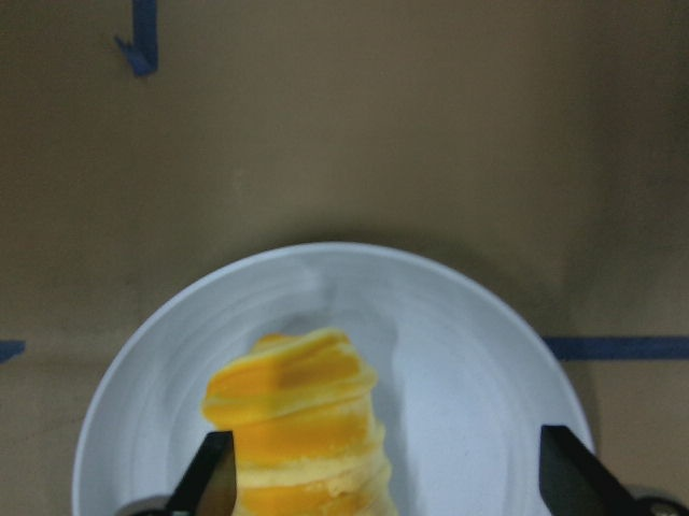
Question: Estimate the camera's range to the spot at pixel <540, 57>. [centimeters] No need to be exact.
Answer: 20 centimeters

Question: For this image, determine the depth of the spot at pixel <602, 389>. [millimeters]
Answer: 212 millimeters

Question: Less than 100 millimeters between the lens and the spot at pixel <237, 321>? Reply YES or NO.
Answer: NO

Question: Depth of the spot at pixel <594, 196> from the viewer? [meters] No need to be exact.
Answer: 0.21 meters

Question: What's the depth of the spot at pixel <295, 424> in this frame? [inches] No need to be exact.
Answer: 7 inches

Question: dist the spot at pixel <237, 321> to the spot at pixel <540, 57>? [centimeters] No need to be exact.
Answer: 16 centimeters

